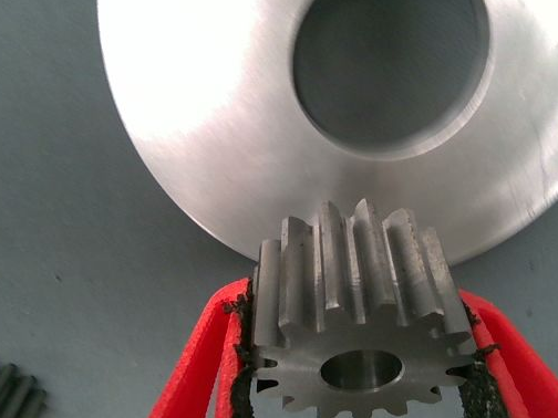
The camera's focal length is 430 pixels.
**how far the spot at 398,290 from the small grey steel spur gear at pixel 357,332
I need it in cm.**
About 1.0 cm.

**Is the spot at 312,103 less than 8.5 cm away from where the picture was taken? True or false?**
False.

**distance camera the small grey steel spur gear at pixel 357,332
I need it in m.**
About 0.072 m.

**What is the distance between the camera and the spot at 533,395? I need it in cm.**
About 6.6 cm.

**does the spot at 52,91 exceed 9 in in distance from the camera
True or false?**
False.

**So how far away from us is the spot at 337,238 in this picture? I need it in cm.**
About 8.0 cm.

